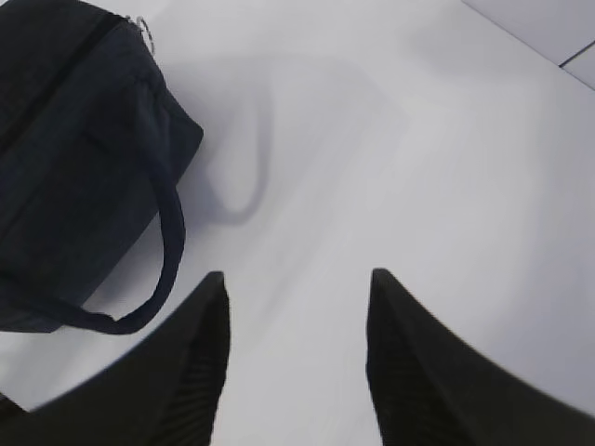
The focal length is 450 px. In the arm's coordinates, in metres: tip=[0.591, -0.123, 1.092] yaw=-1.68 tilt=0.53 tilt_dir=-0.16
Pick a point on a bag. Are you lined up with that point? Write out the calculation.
Bag: pixel (75, 158)
Where the gripper would land: (277, 267)
Offset right in the image ≈ -0.127 m
Offset up in the image ≈ 0.073 m
Image right, in the arm's axes = (cos(yaw), sin(yaw)) = (cos(-1.68), sin(-1.68)) = (-0.109, -0.994)
Image up, in the arm's axes = (-sin(yaw), cos(yaw)) = (0.994, -0.109)
Move = offset right × image right + offset up × image up = -0.127 × (-0.109, -0.994) + 0.073 × (0.994, -0.109) = (0.086, 0.118) m
Target = tip + move = (0.591, -0.123) + (0.086, 0.118) = (0.677, -0.005) m
Distance to move = √(0.086² + 0.118²) = 0.146 m
Lined up (within 0.02 m)? 0.146 ≥ 0.02, so no
